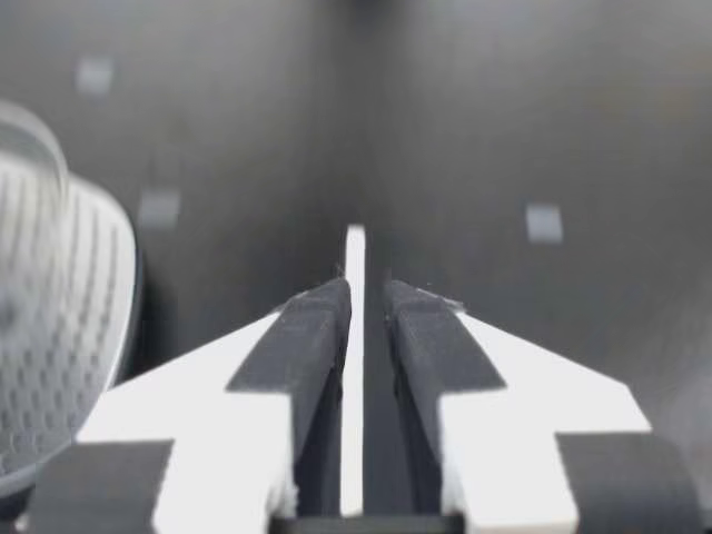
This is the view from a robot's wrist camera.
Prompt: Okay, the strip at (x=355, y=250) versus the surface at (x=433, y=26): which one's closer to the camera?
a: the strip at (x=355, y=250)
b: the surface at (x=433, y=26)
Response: a

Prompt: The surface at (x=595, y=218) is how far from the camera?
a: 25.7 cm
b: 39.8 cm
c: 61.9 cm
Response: b

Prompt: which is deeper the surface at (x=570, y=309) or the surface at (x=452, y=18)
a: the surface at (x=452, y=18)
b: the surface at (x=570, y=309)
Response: a

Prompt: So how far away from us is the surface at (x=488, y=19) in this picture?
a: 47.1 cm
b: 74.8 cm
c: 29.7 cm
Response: a

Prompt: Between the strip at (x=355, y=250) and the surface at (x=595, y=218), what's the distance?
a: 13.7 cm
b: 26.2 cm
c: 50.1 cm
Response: a

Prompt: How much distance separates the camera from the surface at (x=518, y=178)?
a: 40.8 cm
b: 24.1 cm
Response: a

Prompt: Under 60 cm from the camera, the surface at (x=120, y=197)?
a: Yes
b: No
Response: a

